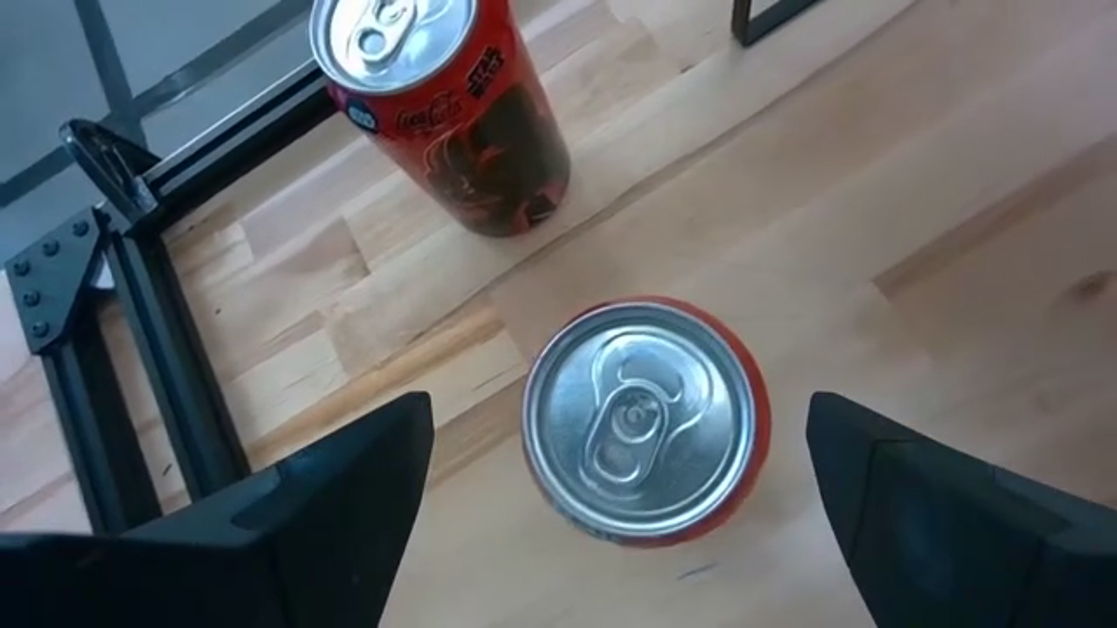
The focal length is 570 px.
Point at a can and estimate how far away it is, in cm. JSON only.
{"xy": [424, 61], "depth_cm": 16.3}
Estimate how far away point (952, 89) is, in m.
0.252
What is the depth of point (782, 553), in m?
0.229
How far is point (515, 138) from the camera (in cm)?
20.2
